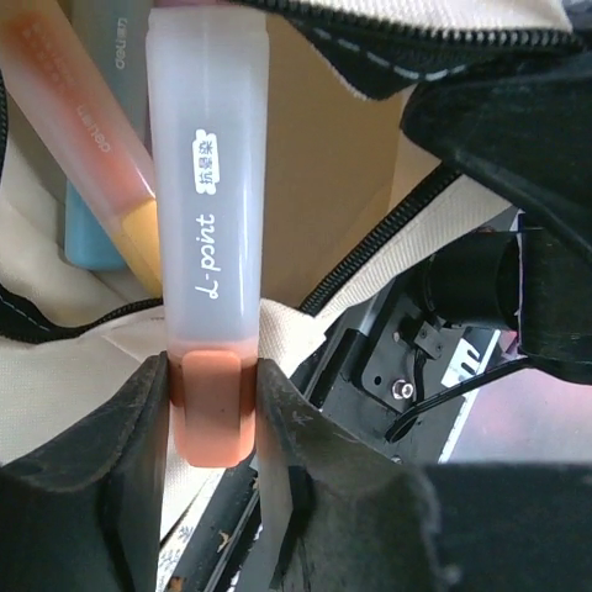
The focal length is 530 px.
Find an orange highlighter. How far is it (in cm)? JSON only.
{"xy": [93, 148], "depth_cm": 15.4}
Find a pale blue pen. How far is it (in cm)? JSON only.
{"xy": [90, 241], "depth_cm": 17.1}
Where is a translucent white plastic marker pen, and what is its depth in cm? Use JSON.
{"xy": [209, 185], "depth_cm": 10.7}
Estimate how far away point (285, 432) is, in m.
0.090
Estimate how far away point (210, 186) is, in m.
0.107
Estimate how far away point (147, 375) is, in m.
0.123
